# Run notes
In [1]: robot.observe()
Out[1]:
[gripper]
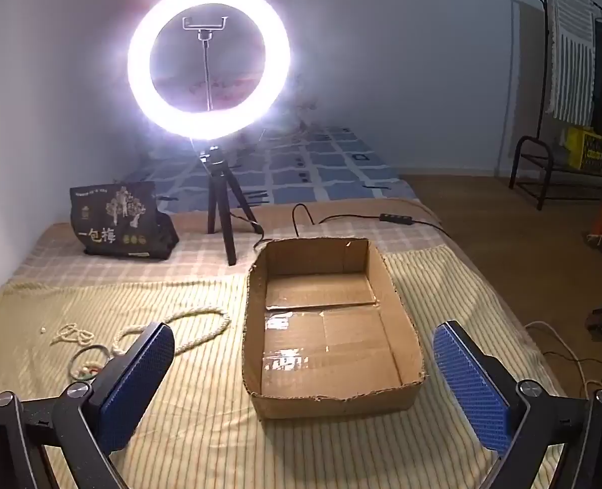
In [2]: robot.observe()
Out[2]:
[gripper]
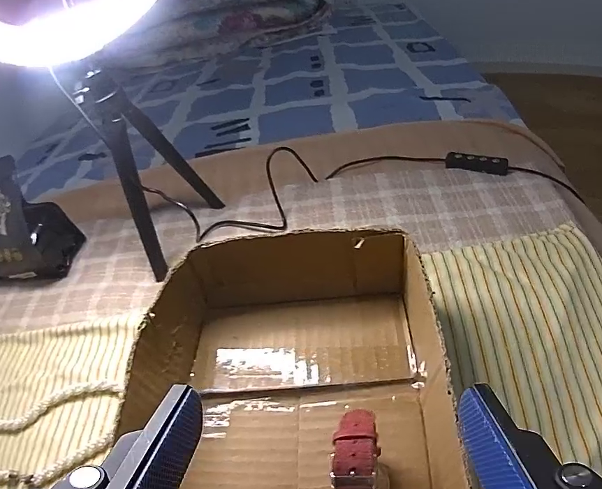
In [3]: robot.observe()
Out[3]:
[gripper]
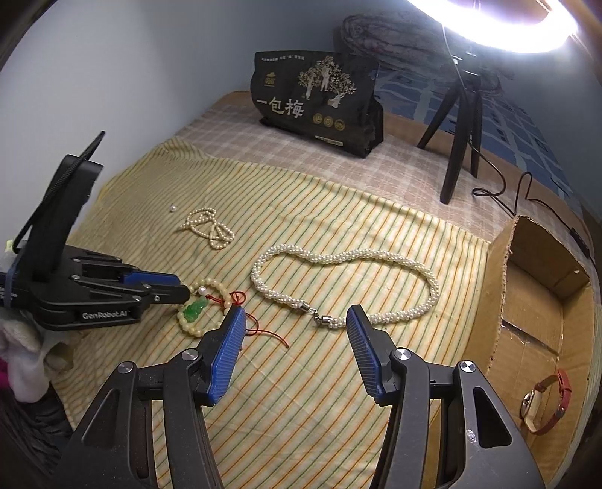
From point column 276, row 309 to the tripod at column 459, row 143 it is 28.2 cm.
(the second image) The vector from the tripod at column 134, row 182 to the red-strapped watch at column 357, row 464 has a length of 30.5 cm.
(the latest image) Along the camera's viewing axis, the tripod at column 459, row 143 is 20.9 cm out.
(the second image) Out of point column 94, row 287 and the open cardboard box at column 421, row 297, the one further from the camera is point column 94, row 287.
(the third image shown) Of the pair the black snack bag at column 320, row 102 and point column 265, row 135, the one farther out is point column 265, row 135.
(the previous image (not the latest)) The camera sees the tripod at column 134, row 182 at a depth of 36.8 cm.
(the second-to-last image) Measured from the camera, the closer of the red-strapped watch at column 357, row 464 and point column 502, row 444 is point column 502, row 444.
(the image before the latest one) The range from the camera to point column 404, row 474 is 21.1 cm.
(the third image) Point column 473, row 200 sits 24.3 cm from the camera.
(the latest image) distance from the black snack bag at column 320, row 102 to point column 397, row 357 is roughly 32.5 cm
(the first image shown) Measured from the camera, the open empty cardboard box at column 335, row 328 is 38.4 cm away.
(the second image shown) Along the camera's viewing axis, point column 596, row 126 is 111.7 cm out.
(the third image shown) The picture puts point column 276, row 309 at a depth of 19.5 cm.
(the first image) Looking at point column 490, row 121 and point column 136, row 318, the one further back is point column 490, row 121.
